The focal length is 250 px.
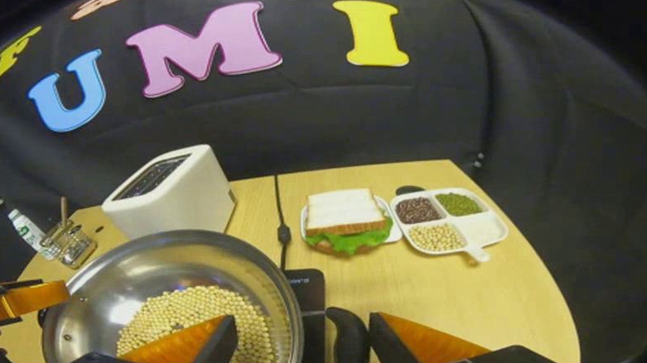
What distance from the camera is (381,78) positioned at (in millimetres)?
597

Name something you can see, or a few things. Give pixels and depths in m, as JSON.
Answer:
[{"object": "sandwich plate", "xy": [347, 220], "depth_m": 0.300}, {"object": "steel pot", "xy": [115, 290], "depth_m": 0.161}, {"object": "black induction cooktop", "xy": [304, 288], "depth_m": 0.217}, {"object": "white toaster", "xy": [173, 191], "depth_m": 0.267}, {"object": "divided bean tray", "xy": [451, 220], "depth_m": 0.309}]

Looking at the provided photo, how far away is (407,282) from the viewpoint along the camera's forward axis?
24.0cm

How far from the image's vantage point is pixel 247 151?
0.683 m

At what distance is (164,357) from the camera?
6.2 centimetres

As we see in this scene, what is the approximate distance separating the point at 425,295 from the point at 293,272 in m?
0.144

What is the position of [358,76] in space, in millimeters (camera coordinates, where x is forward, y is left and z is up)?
(593, -97, 322)

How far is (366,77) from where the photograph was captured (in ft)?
1.953

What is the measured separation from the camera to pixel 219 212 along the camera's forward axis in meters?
0.371

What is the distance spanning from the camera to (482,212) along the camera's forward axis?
316mm

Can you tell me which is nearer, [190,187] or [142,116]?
[190,187]

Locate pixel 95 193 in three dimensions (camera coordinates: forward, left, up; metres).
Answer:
(0.636, 0.845, 0.023)

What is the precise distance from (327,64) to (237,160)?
0.398 meters

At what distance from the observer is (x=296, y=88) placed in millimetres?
600

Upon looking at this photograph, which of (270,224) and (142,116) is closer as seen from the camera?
(270,224)

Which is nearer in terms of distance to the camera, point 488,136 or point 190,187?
point 190,187

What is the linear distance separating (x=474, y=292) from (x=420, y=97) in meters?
0.598
